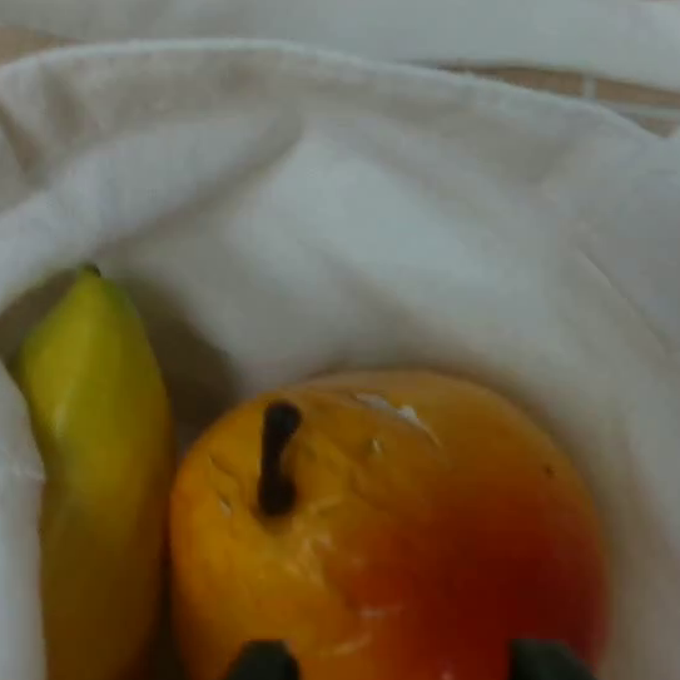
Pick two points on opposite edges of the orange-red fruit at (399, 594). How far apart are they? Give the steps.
Real size ≈ 7.1 cm
Edges: (171, 601), (608, 588)
Size in pixels = sqrt((608 - 171)^2 + (601 - 588)^2) = 437 px
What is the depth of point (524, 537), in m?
0.17
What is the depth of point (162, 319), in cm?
20.3
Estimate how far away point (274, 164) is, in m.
0.19
